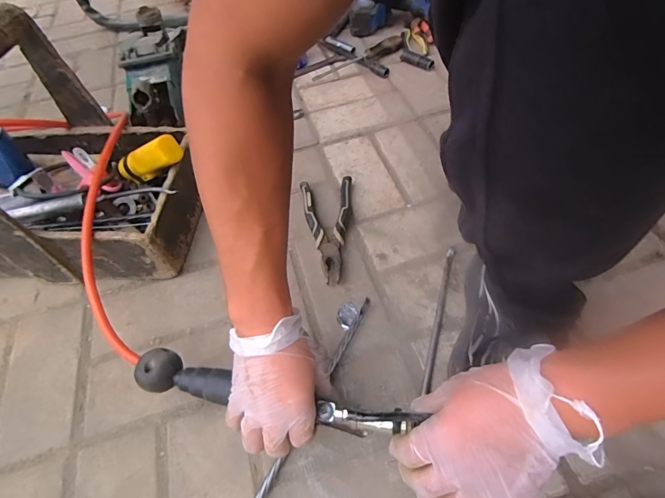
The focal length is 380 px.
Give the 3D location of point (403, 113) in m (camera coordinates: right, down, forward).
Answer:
(0.137, -0.262, 0.723)

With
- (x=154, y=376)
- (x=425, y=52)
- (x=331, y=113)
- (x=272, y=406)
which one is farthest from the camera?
(x=425, y=52)

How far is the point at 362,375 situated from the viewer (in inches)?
17.63

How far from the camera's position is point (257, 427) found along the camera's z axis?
1.098ft

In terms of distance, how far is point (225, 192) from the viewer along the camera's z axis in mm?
288

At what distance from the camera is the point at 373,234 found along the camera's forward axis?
1.851 ft

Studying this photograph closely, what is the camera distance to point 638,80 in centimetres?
12.6

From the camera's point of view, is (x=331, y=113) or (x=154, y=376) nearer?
(x=154, y=376)

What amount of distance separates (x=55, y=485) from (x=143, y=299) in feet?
0.74

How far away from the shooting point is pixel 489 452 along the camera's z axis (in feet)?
0.81

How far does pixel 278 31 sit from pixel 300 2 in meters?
0.02

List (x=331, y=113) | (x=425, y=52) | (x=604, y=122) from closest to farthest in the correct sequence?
1. (x=604, y=122)
2. (x=331, y=113)
3. (x=425, y=52)

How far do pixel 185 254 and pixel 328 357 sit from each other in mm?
268

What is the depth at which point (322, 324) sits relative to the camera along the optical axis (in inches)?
19.23

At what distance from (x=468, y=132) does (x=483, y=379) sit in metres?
0.18

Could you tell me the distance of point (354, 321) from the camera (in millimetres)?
482

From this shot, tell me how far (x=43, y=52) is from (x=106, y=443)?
50.9 centimetres

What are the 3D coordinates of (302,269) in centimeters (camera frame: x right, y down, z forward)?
(-4.3, 3.0, 54.3)

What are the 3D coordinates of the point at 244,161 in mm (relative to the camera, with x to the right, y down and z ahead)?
(-66, -66, 281)

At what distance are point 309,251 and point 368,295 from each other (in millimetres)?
113

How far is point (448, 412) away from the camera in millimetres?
266

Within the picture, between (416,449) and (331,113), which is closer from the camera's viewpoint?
(416,449)

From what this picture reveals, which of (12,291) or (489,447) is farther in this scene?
(12,291)
